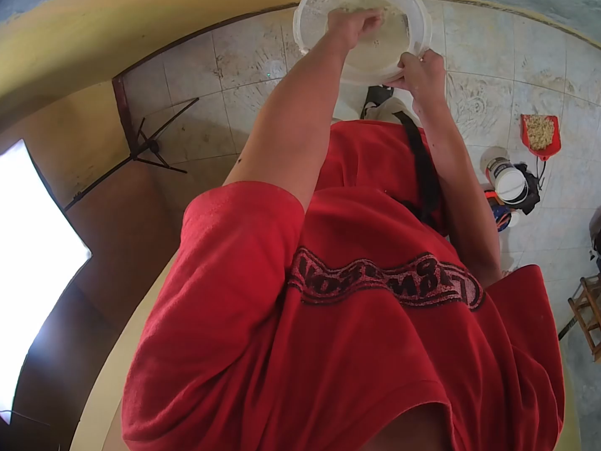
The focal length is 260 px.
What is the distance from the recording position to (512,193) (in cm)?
95.9

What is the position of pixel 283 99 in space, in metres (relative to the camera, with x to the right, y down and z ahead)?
(-0.019, -0.119, 0.225)

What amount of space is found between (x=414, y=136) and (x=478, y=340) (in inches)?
13.73

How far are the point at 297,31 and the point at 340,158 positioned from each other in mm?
226

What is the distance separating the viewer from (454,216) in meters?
0.323

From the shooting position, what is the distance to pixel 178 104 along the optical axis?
4.321 ft

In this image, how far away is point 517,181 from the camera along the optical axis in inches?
36.56

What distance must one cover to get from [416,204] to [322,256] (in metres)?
0.176

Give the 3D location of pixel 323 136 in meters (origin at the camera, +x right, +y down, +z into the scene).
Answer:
(0.022, -0.088, 0.245)

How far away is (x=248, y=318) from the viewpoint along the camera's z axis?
0.159 metres

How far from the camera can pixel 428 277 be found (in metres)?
0.201

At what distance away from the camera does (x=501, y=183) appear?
975 mm

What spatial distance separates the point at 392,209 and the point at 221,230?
180mm

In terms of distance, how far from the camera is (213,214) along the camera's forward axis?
0.187 meters

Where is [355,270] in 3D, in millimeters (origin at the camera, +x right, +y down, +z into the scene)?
(48, 40, 223)

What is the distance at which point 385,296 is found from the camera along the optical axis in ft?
0.607

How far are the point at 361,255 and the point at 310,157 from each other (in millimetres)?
103
